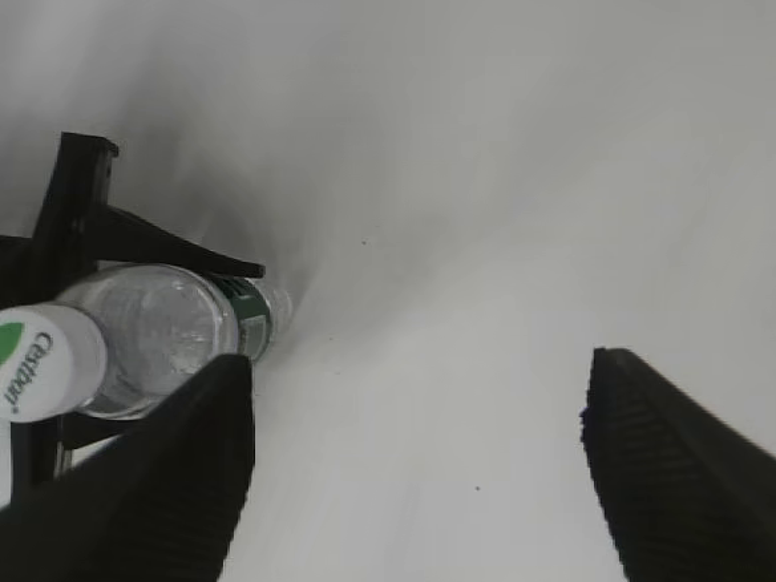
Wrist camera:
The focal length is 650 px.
1. From the tips of the fingers, how far is it to the bottle near (173, 324)? No need to be exact.
154 millimetres
